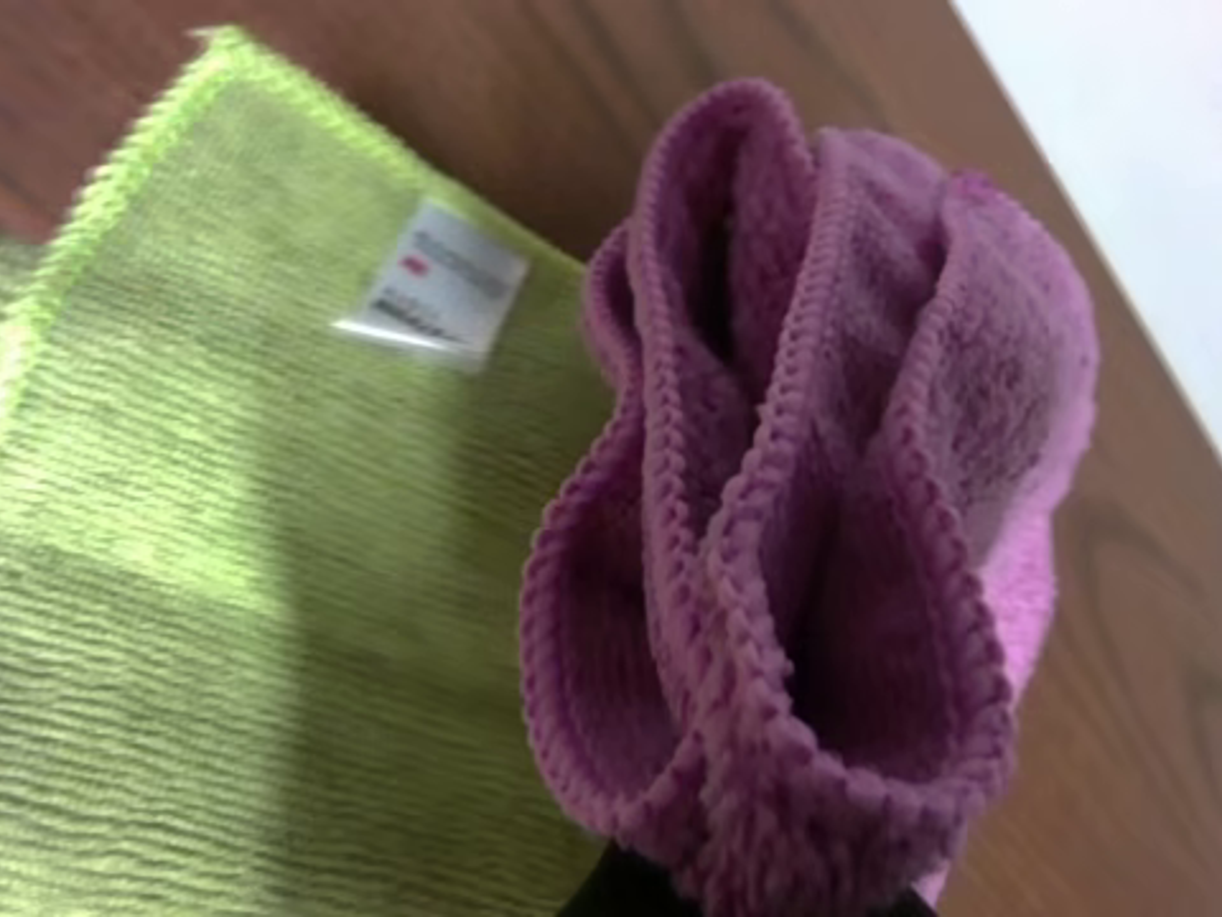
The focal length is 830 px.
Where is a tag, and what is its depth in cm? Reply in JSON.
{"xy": [436, 304], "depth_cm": 18.9}
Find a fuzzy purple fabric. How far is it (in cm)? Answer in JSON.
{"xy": [765, 760], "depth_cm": 6.3}
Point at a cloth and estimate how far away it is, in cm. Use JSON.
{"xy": [227, 513], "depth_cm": 16.5}
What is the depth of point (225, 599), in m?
0.164
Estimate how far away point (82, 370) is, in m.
0.153
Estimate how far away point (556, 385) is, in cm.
20.3
